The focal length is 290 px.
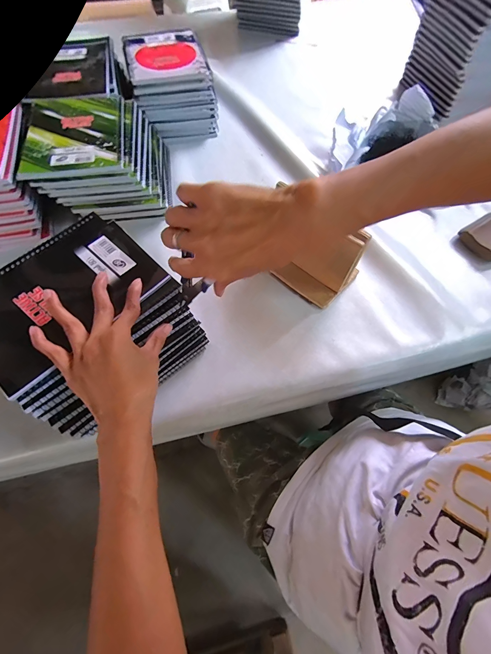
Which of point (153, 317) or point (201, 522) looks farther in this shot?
point (201, 522)

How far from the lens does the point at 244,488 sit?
1.588 ft

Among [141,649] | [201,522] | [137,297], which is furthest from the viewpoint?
[201,522]

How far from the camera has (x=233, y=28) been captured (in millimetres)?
921

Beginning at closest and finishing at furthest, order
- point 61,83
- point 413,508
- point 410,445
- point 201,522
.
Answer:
point 413,508 < point 410,445 < point 61,83 < point 201,522

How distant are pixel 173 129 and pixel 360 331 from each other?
0.576 meters

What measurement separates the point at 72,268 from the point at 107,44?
2.014 feet

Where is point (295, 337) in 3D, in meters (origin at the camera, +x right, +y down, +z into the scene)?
(0.074, 0.015, 0.423)

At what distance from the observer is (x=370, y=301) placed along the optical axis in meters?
0.458

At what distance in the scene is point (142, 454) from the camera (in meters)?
0.239

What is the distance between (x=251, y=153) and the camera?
0.635 meters

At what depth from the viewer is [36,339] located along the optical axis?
0.275 meters

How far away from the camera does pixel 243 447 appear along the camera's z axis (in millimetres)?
560

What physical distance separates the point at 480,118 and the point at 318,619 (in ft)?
1.696

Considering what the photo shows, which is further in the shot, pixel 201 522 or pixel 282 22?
pixel 201 522

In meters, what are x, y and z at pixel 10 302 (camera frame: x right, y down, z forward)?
(-0.259, -0.027, 0.315)

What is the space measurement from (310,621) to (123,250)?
1.678 ft

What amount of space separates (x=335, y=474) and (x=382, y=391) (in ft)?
0.834

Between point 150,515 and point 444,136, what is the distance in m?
0.360

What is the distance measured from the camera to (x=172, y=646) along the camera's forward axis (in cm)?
20.2

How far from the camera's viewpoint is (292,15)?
0.854m

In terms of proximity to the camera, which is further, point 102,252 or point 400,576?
point 102,252

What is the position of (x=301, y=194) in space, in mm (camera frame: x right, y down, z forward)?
(41, -95, 206)
